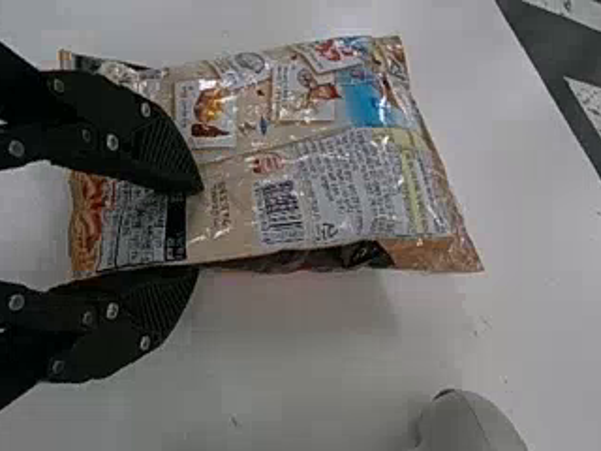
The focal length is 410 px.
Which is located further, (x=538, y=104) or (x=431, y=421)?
(x=538, y=104)

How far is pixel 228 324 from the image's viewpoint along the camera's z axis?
0.692ft

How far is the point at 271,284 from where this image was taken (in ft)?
0.754

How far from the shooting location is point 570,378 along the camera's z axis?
257 millimetres

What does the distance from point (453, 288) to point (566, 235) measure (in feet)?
0.474

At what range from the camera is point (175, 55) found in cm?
30.0

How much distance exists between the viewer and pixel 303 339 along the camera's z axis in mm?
219

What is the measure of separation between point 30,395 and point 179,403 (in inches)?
2.28

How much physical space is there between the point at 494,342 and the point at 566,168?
0.235 metres

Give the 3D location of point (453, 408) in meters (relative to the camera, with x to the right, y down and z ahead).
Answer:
(0.061, 0.074, 0.159)

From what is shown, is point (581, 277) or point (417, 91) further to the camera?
point (417, 91)

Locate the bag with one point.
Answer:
(316, 179)

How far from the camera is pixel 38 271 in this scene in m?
0.199

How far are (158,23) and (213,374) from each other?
26.1 cm

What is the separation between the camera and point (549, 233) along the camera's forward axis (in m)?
0.327

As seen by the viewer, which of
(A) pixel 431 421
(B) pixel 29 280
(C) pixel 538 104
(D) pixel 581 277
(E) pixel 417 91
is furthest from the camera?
(C) pixel 538 104

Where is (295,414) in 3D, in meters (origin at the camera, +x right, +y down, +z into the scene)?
(-0.002, 0.092, 0.198)

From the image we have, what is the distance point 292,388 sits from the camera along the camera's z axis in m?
0.204
